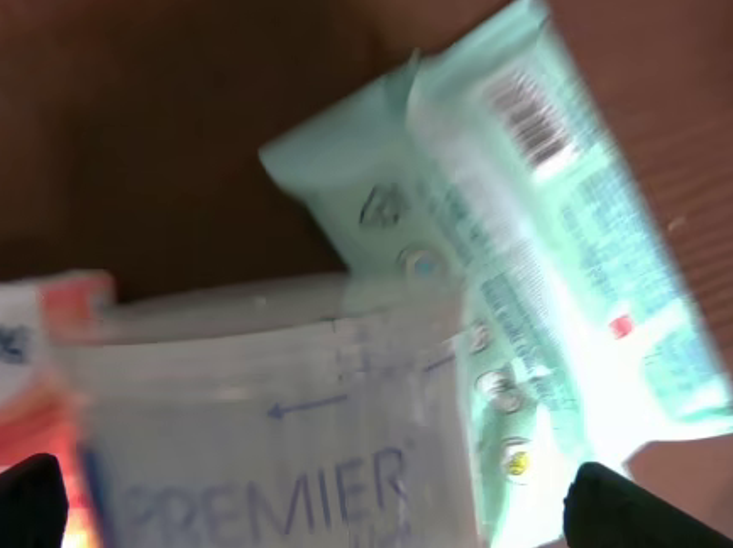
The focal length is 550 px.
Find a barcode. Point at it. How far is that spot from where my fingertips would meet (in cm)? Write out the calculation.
Where the fingertips would meet: at (318, 493), depth ≈ 9.5 cm
Barcode: at (520, 104), depth ≈ 13.8 cm
Ahead = object depth - fingertip depth = 13.8 - 9.5 = 4.3 cm
Right of the fingertips ≈ 5.0 cm
Down from the fingertips ≈ -8.3 cm
Straight-line distance = √(ahead² + right² + down²) = √(4.3² + 5.0² + (-8.3)²) = 10.6 cm
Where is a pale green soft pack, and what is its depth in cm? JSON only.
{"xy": [457, 176], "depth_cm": 13.1}
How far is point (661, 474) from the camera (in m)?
0.17
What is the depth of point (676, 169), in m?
0.17
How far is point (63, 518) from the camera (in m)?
0.10
